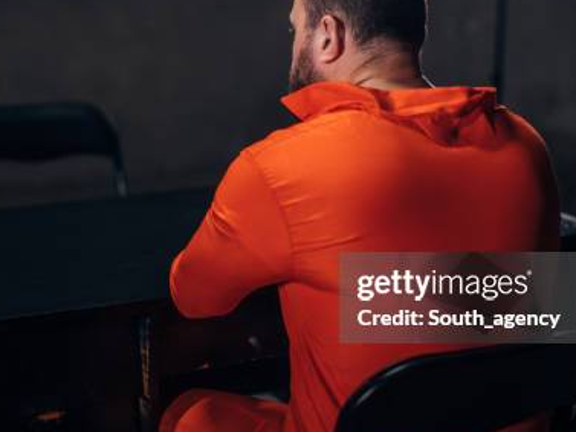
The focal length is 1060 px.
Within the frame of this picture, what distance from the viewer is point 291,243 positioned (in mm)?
1488

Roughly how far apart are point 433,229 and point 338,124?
19 cm

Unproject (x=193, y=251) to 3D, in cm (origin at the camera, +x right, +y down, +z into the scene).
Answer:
(-15, 5, 165)

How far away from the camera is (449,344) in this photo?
149 cm

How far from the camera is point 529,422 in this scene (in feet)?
5.13

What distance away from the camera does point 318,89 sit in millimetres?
1562

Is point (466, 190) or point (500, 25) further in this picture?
point (500, 25)

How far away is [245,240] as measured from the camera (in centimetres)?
153

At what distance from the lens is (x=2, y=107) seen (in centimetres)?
319

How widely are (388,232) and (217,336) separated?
0.74 meters

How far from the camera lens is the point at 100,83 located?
5618 millimetres

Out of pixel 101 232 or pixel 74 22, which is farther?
pixel 74 22

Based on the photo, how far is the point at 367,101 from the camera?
1503 mm

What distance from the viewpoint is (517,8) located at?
21.4 ft

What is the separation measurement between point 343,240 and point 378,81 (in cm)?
29

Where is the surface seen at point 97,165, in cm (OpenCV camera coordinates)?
(-103, -27, 570)

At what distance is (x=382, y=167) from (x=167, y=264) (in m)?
0.75

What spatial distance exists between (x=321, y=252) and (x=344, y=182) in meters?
0.11

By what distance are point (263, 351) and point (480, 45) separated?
4705 millimetres

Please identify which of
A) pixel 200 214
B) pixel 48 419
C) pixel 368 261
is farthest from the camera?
pixel 200 214

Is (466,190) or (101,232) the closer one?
(466,190)

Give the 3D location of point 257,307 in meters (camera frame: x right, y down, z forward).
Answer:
(-0.06, 0.18, 2.13)

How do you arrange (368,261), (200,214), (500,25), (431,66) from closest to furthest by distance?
(368,261)
(200,214)
(500,25)
(431,66)
